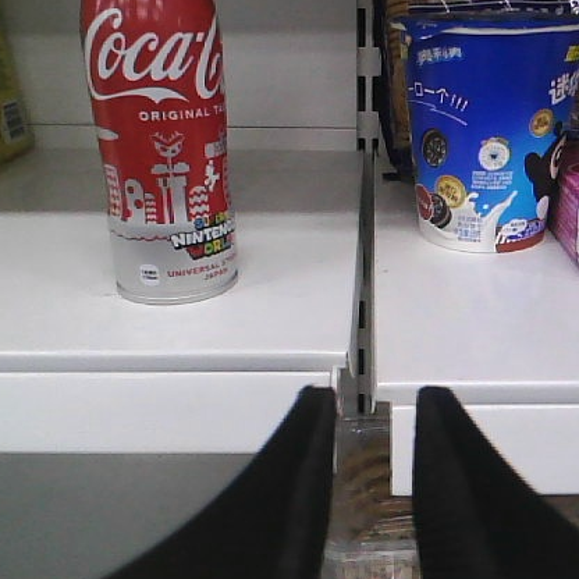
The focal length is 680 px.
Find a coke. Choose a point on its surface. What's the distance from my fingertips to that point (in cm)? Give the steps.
Where the fingertips would meet: pixel (381, 436), depth ≈ 12.0 cm
Coke: pixel (151, 35), depth ≈ 24.8 cm
Forward = object depth − fingertip depth = 24.8 − 12.0 = 12.8 cm
Right of the fingertips ≈ -8.3 cm
Down from the fingertips ≈ -11.3 cm
Total distance = √(forward² + right² + down²) = √(12.8² + (-8.3)² + (-11.3)²) = 19.0 cm
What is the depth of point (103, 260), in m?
0.336
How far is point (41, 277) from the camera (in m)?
0.316
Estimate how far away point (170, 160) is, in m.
0.267
